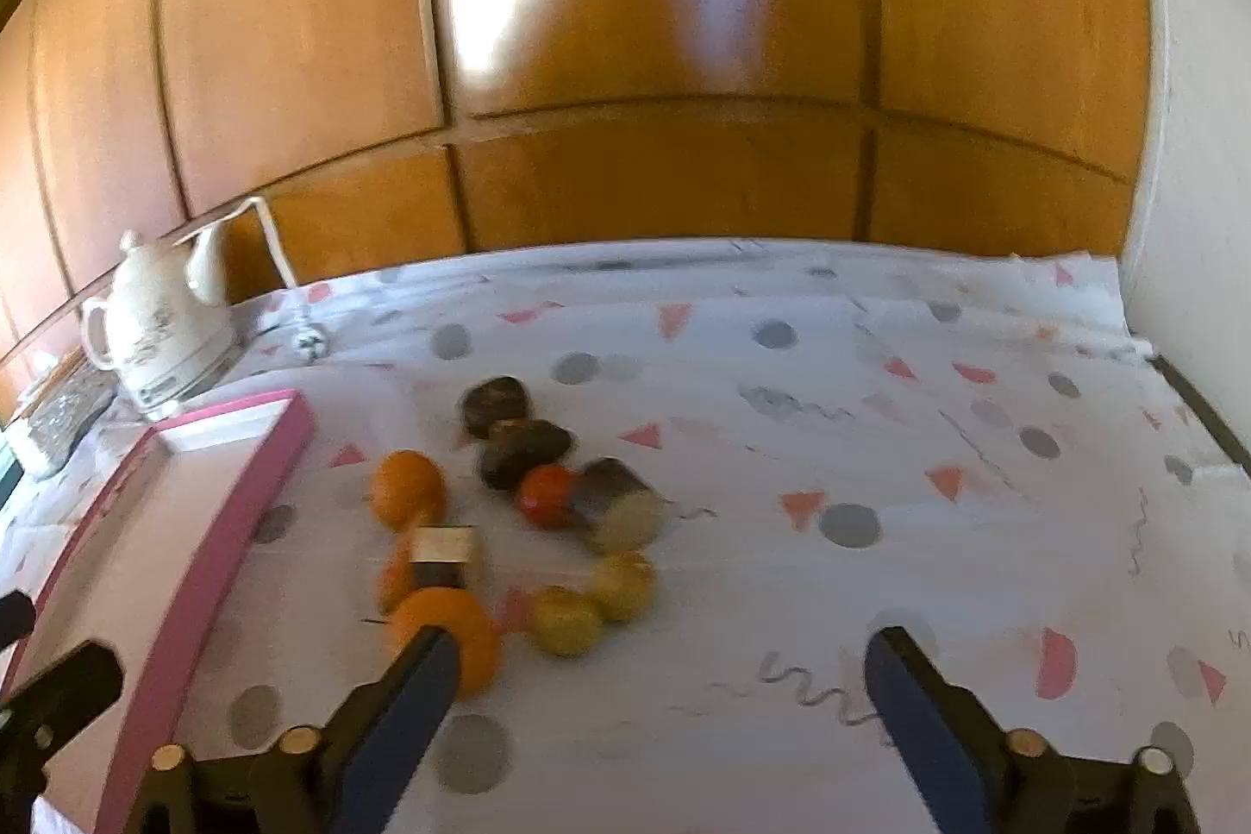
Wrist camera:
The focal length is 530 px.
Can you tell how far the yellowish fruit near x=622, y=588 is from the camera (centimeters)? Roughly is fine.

19 cm

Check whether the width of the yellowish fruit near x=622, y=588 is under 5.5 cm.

Yes

